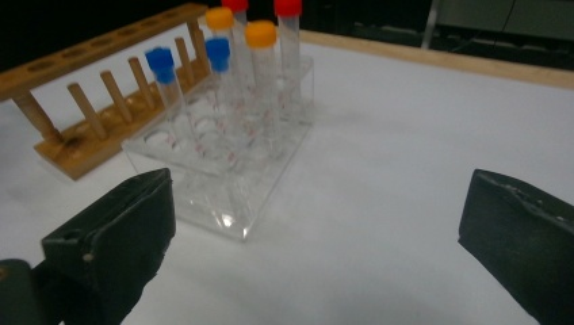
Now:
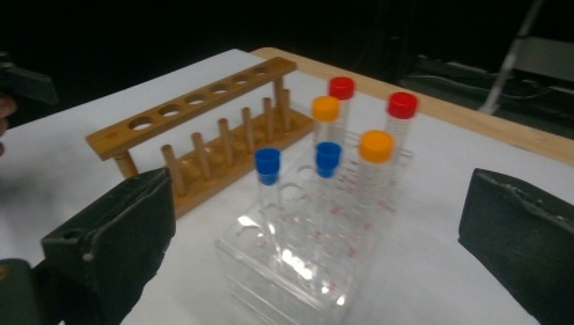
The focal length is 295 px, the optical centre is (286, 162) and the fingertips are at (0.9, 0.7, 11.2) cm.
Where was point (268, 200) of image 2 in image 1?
[171, 102]
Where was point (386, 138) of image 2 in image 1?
[267, 24]
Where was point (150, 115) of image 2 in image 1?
[52, 59]
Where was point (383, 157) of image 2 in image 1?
[268, 42]
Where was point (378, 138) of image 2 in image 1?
[260, 26]
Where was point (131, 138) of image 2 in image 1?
[32, 79]
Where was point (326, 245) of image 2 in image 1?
[230, 134]
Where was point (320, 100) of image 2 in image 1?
[213, 11]
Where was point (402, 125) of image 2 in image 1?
[289, 22]
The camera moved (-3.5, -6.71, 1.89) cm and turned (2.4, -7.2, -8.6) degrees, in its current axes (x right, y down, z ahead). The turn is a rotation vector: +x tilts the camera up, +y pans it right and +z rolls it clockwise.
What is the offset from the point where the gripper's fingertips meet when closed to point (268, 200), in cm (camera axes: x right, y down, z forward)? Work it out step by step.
Same point in image 1: (171, 102)
Lens distortion: small
Without the rotation = (171, 102) rotated by (-2.4, 7.2, 8.6) degrees = (221, 104)
Disparity in y = 104 - 200 = -96 px
Pixels from centre = 104 - 162 = -58 px
Depth = (focal length * move down - pixels from centre * move ahead) / disparity = (295 * (-6.71) - (-58) * 1.89) / (-96) = (-1979.45 - (-109.62)) / (-96) = -1869.83 / (-96) = 19.5 cm
Right of the camera = (x - centre x) * depth / focal length = (268 - 286) * 19.5 / 295 = -1.2 cm
Down from the camera = (y - centre y) * depth / focal length = (200 - 162) * 19.5 / 295 = 2.5 cm
From the fingertips = (right, down, depth) - fingertips = (-1.2, 2.5, 19.5) - (0.9, 0.7, 11.2) = (-2.1, 1.8, 8.3) cm
Between the fingers? no
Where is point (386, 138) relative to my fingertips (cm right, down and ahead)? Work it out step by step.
Same point in image 1: (267, 24)
Lens distortion: small
Without the rotation = (267, 24) rotated by (-2.4, 7.2, 8.6) degrees = (324, 40)
Disparity in y = 40 - 138 = -98 px
Pixels from centre = 40 - 162 = -122 px
Depth = (focal length * move down - pixels from centre * move ahead) / disparity = (295 * (-6.71) - (-122) * 1.89) / (-98) = (-1979.45 - (-230.58)) / (-98) = -1748.87 / (-98) = 17.8 cm
Right of the camera = (x - centre x) * depth / focal length = (386 - 286) * 17.8 / 295 = 6.0 cm
Down from the camera = (y - centre y) * depth / focal length = (138 - 162) * 17.8 / 295 = -1.4 cm
From the fingertips = (right, down, depth) - fingertips = (6.0, -1.4, 17.8) - (0.9, 0.7, 11.2) = (5.1, -2.1, 6.6) cm
Between the fingers? no
